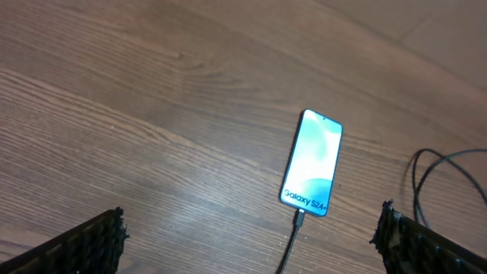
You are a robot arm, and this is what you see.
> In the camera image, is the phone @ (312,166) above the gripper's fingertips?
yes
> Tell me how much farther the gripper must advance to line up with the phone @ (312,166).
24.8 cm
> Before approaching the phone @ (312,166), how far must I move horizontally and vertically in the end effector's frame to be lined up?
10.4 cm to the right / 13.3 cm down
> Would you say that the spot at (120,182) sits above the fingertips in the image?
yes
